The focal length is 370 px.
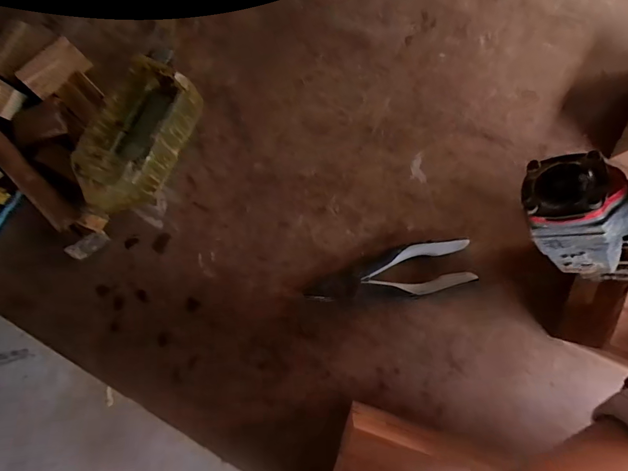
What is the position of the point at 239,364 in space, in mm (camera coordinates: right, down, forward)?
(-90, 156, 448)

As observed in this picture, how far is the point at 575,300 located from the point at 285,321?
1.070ft

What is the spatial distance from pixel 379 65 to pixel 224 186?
0.836 ft

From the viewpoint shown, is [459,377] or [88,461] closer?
[459,377]

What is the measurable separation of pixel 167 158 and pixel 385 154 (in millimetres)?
267

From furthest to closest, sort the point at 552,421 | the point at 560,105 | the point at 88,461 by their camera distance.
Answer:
the point at 88,461 > the point at 560,105 > the point at 552,421

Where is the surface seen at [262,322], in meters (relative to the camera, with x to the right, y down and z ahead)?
(-0.063, 0.107, 0.453)

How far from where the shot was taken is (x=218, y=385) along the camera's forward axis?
44.5 centimetres

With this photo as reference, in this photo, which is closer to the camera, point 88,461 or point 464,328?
point 464,328

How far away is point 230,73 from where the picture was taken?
498mm

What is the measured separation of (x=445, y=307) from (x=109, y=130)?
0.464 meters

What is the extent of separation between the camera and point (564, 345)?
0.419 metres

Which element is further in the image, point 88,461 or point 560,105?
point 88,461

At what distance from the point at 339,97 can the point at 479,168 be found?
0.648 feet

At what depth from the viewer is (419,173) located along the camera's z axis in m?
0.463

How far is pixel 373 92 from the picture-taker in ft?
1.569

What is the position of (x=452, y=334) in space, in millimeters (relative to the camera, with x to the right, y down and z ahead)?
(162, 116, 434)

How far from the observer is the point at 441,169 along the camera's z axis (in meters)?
0.462

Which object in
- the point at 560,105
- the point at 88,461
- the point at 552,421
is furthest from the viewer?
the point at 88,461

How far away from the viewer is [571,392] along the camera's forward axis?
0.410 m

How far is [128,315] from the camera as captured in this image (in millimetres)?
464

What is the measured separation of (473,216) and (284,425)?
337 mm

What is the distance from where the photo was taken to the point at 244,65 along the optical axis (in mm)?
498
